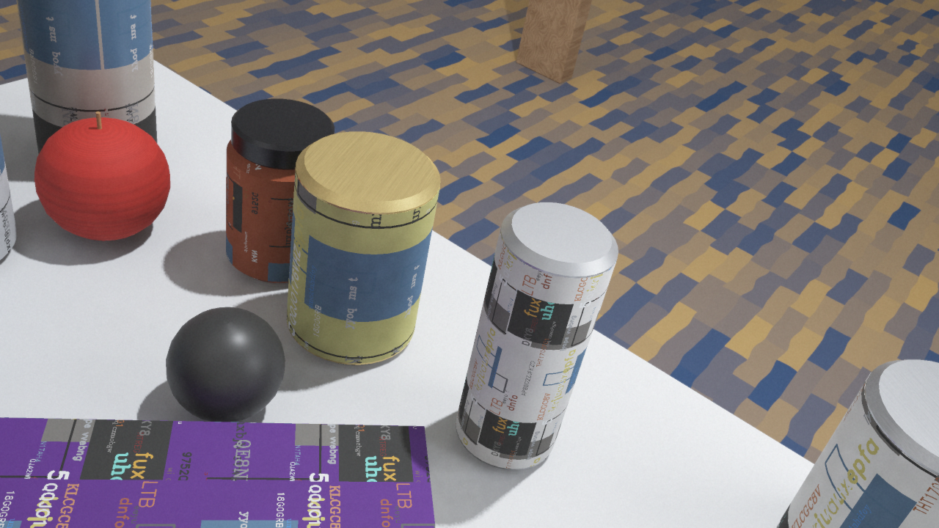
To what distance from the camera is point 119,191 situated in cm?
50.5

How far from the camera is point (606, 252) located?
0.386 metres

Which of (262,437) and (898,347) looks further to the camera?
(898,347)

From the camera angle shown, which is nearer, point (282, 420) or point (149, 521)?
point (149, 521)

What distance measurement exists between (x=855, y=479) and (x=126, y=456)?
31.7 cm

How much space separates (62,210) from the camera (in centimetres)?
50.5

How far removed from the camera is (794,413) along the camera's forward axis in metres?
1.597

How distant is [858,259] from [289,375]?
1854 mm

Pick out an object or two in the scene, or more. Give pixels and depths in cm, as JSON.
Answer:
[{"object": "jar", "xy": [266, 182], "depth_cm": 48.8}, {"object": "ball", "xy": [225, 364], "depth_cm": 41.3}]

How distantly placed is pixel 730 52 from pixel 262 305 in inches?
106.24

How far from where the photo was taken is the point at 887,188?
92.63 inches

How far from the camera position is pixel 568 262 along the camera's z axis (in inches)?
14.77

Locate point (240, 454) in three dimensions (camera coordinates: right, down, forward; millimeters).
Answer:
(-103, 86, 404)

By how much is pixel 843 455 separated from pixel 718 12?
3084 millimetres

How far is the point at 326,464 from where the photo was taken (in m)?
0.408

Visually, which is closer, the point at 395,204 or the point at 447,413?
the point at 395,204

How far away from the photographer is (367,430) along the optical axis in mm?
428

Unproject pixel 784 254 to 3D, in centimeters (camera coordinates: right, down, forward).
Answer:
(70.9, -2.2, 201.1)
